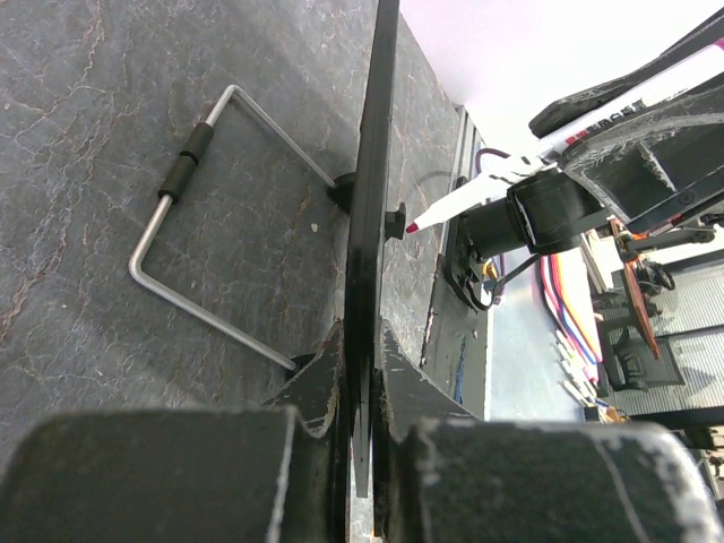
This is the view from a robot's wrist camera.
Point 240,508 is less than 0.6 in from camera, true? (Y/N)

N

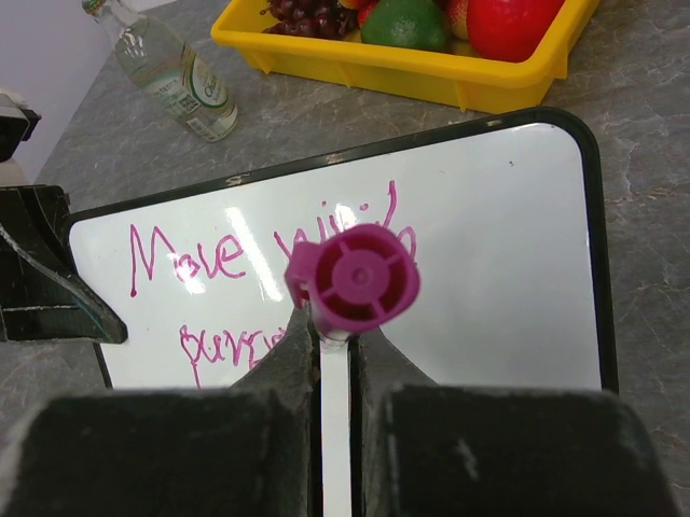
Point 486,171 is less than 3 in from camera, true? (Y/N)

N

